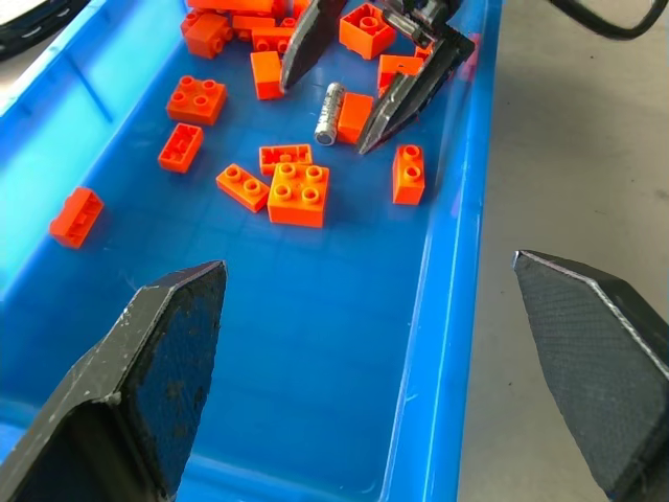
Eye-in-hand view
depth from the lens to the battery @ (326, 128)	24.9 cm
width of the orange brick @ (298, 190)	3.0 cm
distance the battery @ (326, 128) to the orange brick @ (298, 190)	5.1 cm
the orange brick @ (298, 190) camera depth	22.3 cm
